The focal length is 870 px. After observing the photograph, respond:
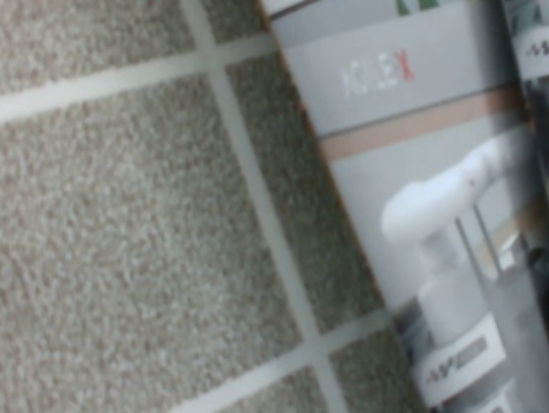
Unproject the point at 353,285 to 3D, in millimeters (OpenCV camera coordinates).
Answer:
(9, 9, 101)

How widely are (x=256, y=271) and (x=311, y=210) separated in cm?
1.0

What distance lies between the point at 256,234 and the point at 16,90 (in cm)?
2.8

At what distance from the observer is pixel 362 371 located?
0.100 meters

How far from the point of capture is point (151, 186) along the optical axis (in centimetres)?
9.0

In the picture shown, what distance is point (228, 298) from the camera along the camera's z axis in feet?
0.304

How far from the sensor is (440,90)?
9.7 cm

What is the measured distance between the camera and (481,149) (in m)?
0.099

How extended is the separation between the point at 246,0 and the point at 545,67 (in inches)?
1.43

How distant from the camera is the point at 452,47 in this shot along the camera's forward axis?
0.097m

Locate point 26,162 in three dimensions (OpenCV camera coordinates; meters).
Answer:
(-0.023, -0.004, 0.084)

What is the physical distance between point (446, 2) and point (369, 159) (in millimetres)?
19

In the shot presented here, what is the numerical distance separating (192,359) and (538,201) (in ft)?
0.152

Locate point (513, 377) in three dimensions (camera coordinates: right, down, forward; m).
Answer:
(0.028, 0.020, 0.103)

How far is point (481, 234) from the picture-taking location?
100mm

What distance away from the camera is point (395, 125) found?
0.096 meters

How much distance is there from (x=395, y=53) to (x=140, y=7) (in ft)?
0.089

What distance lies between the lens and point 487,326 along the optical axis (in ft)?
0.331
